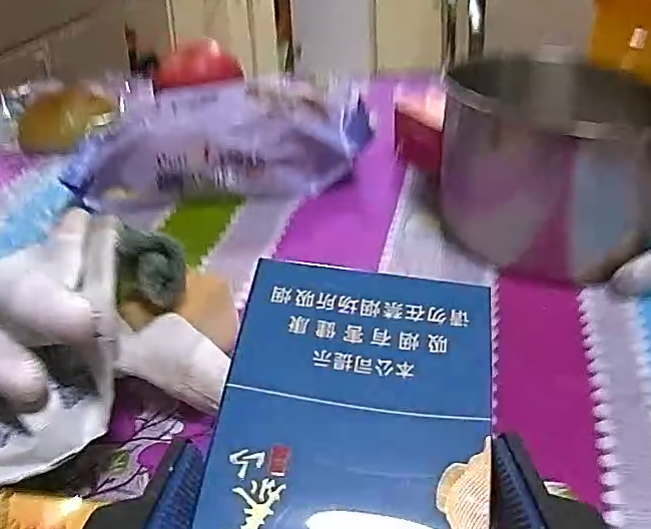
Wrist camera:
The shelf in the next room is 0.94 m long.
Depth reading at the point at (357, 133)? Roughly 0.382 meters
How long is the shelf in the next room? 0.94 m
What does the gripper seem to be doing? Picking up or holding a box
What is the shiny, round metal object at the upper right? A metal pot or container
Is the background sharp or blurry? Blurry
